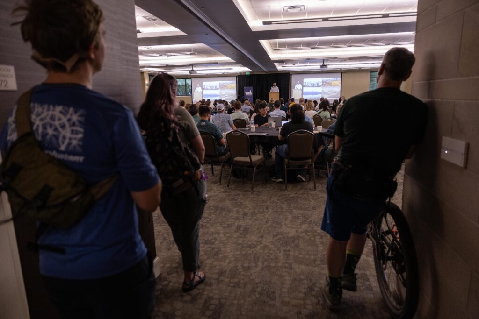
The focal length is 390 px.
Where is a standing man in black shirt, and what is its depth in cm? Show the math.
Pixel: (366, 162)
Endpoints: (328, 307), (403, 49)
Size in pixels = sqrt((403 - 328)^2 + (307 - 49)^2) = 269 px
Physical size ≈ 184.4 cm
Distance = focal length * physical size / size in pixels = 390 * 184.4 / 269 = 267.3 cm
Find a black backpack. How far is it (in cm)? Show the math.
Pixel: (171, 157)
Endpoints: (156, 125), (186, 187)
Size in pixels = sqrt((186 - 156)^2 + (187 - 125)^2) = 69 px
Physical size ≈ 50.5 cm
Distance = focal length * physical size / size in pixels = 390 * 50.5 / 69 = 285.4 cm
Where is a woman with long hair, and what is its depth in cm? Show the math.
Pixel: (188, 191)
Endpoints: (160, 74), (196, 285)
Size in pixels = sqrt((196 - 160)^2 + (285 - 74)^2) = 214 px
Physical size ≈ 170.3 cm
Distance = focal length * physical size / size in pixels = 390 * 170.3 / 214 = 310.4 cm
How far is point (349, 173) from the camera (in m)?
2.656
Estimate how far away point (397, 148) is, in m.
2.627
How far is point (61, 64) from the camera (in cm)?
160.5
